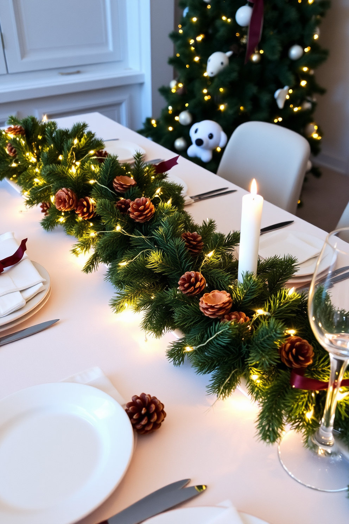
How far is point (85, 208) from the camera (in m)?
0.930
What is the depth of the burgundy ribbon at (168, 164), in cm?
103.2
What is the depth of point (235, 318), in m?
0.605
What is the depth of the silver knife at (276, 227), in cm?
103.7
